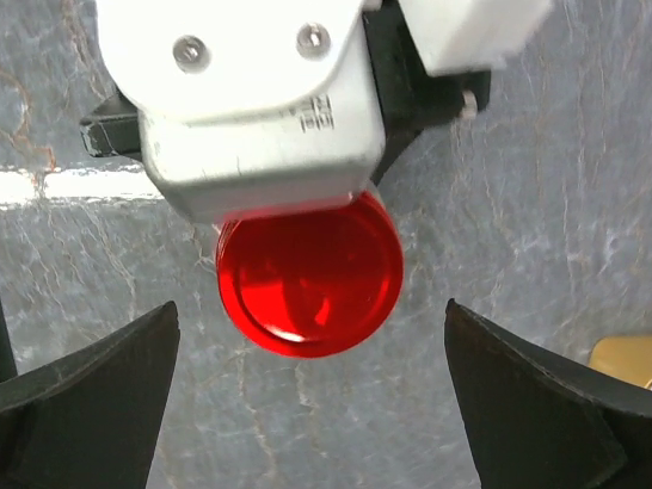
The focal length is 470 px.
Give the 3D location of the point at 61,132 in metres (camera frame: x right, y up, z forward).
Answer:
(-0.140, 0.059, 0.243)

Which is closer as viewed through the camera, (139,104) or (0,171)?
(139,104)

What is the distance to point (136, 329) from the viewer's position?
12.1 cm

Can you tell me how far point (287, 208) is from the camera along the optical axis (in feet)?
0.313

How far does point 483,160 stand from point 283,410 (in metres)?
0.217

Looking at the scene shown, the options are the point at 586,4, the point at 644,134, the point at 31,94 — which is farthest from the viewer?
the point at 644,134

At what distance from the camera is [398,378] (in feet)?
1.112

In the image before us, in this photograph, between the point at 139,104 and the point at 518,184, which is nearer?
the point at 139,104

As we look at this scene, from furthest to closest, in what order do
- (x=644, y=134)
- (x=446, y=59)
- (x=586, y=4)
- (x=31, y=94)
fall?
(x=644, y=134) > (x=586, y=4) > (x=31, y=94) > (x=446, y=59)

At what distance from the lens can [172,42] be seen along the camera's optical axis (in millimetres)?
74

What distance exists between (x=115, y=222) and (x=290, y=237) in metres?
0.159

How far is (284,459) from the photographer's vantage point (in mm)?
344

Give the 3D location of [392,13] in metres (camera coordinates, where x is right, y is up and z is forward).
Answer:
(0.011, 0.040, 0.082)

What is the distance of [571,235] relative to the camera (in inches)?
12.89

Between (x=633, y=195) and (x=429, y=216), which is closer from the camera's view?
(x=429, y=216)

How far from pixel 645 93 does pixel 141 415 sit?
0.343 m

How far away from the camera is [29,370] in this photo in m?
0.282

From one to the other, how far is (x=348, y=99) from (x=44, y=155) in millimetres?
227

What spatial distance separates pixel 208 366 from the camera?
305 mm

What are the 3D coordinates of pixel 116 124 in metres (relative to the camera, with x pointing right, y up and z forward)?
(-0.057, 0.033, 0.126)

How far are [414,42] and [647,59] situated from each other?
29.8 cm

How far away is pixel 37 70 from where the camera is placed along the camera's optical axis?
0.760 ft

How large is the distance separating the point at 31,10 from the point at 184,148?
0.699ft
